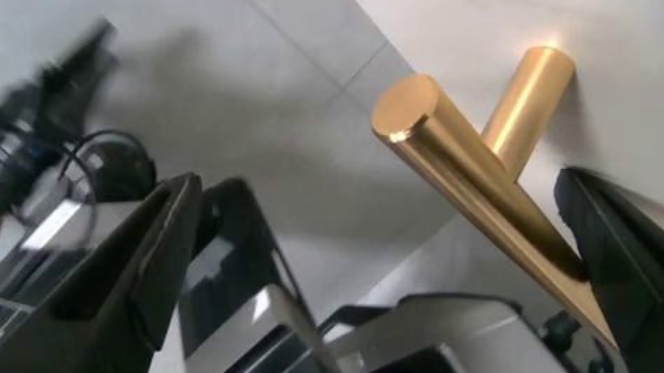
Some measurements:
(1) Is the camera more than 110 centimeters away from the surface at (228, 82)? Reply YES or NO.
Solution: NO
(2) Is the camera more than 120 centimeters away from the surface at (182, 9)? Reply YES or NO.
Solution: NO
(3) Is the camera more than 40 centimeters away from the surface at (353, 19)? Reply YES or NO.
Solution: YES
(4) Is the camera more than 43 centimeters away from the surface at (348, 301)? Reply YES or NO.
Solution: YES
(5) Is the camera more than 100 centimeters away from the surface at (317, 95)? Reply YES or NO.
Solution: NO
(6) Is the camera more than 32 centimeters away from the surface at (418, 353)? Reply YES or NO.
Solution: YES
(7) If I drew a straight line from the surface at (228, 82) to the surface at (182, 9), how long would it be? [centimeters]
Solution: 10.5 centimeters
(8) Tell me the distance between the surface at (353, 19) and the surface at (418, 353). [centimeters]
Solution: 42.8 centimeters
